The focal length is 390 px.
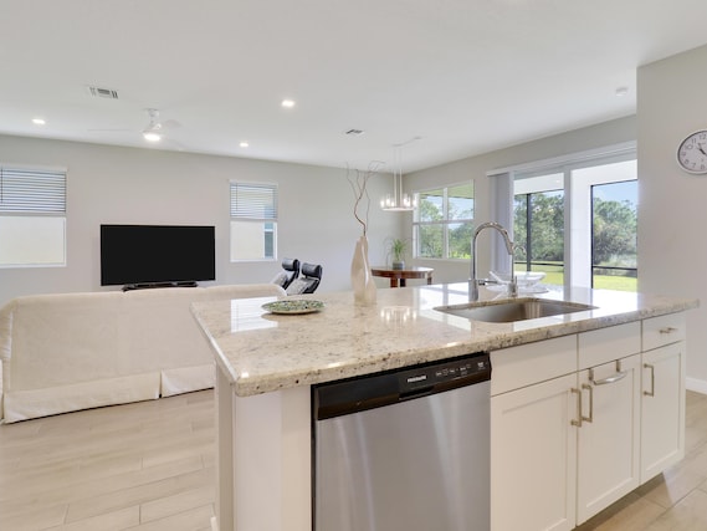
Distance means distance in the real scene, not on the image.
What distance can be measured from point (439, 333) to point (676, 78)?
3407mm

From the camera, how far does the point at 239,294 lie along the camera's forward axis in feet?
10.0

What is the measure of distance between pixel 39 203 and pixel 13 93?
6.82ft

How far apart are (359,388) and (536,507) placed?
34.4 inches

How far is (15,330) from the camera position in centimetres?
246

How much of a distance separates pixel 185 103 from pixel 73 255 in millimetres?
3060

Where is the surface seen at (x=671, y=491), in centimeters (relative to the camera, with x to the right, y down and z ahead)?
(148, 105, 182)

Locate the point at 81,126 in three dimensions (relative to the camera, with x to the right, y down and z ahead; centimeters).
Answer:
(-334, -170, 467)

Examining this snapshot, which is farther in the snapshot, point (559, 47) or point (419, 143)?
point (419, 143)

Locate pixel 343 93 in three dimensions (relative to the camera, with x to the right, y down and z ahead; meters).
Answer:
(-0.10, -1.68, 3.77)

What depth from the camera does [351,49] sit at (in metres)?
2.92

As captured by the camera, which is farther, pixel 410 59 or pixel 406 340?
pixel 410 59

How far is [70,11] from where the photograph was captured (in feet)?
7.93

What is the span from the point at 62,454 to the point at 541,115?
5.18m

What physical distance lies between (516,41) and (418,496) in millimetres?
3073

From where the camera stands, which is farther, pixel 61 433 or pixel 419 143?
pixel 419 143

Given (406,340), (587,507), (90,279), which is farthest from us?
(90,279)

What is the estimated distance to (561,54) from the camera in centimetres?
302

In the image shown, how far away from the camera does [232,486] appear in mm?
1337

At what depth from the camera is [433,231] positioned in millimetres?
7571

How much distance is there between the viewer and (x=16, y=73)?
326 centimetres

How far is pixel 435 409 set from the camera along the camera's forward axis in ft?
3.36

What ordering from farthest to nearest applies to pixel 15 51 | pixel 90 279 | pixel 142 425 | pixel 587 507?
pixel 90 279 > pixel 15 51 > pixel 142 425 > pixel 587 507
